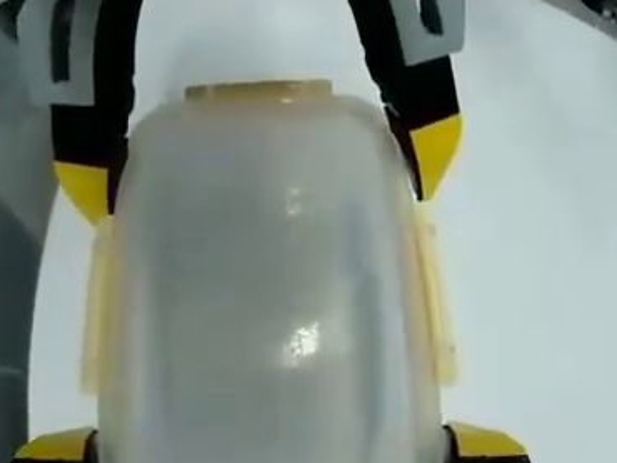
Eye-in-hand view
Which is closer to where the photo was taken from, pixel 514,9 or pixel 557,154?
Pixel 557,154
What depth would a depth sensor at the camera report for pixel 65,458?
0.061 metres
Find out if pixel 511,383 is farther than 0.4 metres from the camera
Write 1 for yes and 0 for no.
0
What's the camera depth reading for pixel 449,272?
0.189 metres
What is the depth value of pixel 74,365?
0.152 metres
